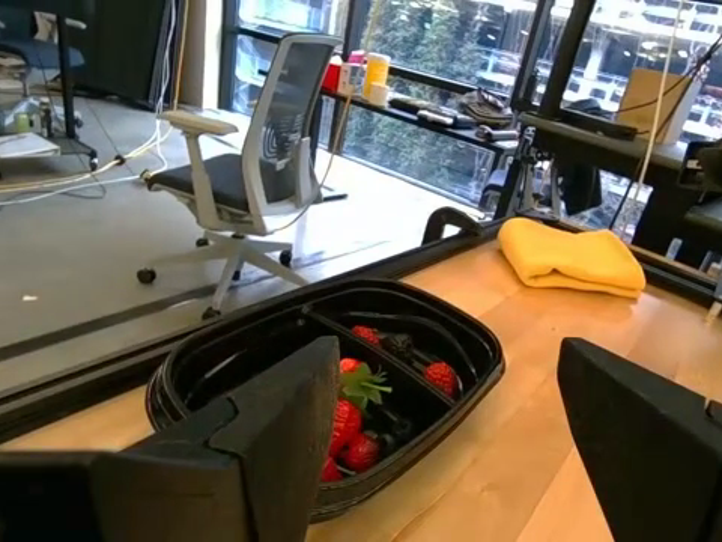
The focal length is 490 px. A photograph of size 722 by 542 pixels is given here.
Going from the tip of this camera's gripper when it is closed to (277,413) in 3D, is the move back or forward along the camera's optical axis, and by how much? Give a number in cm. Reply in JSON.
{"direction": "back", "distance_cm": 3.6}

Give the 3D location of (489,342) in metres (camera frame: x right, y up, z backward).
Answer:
(0.099, -0.055, -0.364)

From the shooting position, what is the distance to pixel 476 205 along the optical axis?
357.1cm

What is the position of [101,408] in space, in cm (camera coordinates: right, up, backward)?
(-15.4, -8.3, -30.5)

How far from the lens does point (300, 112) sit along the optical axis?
6.369 feet

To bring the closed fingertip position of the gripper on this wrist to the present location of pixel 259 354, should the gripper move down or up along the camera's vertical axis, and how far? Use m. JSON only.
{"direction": "down", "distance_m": 0.037}

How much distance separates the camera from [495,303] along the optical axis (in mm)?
534

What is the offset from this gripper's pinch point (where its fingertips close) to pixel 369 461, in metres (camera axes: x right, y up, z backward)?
(-0.016, -0.087, -0.167)

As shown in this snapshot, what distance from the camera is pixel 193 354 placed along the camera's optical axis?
0.295m

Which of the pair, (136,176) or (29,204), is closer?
(29,204)

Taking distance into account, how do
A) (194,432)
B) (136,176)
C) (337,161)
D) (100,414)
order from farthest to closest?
1. (337,161)
2. (136,176)
3. (100,414)
4. (194,432)

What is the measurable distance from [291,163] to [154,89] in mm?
2807

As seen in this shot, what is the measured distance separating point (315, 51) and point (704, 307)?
61.51 inches

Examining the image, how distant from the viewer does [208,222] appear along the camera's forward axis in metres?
1.811

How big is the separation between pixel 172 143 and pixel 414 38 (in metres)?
2.045

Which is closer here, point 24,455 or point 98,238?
point 24,455

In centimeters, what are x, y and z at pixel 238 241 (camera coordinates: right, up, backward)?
(-53.2, 12.8, -220.0)

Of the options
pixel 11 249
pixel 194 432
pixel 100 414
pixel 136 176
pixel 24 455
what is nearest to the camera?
pixel 24 455

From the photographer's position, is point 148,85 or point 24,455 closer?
point 24,455

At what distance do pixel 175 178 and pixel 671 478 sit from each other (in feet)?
6.493

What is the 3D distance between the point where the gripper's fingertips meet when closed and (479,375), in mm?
260

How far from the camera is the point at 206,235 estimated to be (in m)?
2.446

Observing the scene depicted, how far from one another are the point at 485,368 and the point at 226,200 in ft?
5.257

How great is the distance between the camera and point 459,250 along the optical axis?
653 millimetres

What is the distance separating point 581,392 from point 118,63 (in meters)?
4.842

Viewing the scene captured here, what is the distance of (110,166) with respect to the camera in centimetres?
332.4

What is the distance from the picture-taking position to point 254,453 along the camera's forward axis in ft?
0.210
